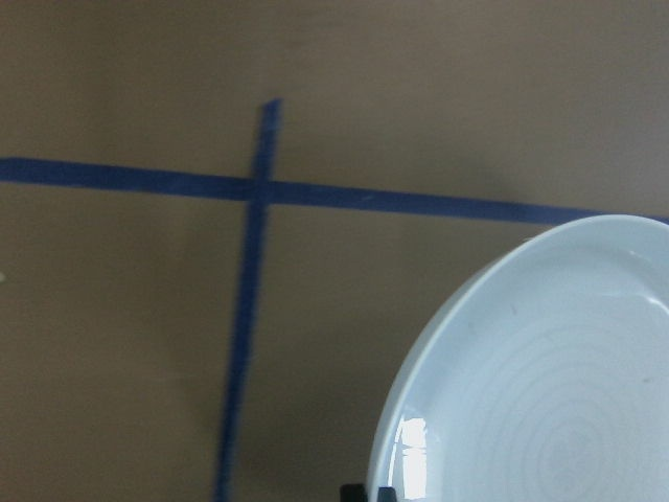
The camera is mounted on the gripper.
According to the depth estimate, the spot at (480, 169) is 245 mm from the camera.
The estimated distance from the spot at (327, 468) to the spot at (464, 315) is 112 mm.
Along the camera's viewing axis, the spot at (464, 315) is 169 mm out.
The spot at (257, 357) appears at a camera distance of 218 mm.
